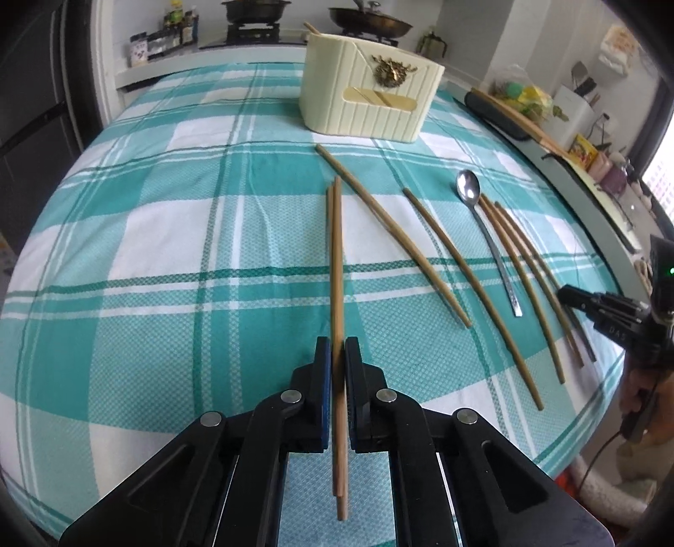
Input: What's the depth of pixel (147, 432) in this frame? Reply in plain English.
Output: The scene depth at pixel (147, 432) is 3.6 inches.
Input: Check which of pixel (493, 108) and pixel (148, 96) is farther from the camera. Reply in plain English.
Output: Looking at pixel (493, 108) and pixel (148, 96), the one further back is pixel (493, 108).
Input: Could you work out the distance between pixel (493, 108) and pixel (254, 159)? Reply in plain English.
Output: In the real scene, pixel (493, 108) and pixel (254, 159) are separated by 25.1 inches, point to point.
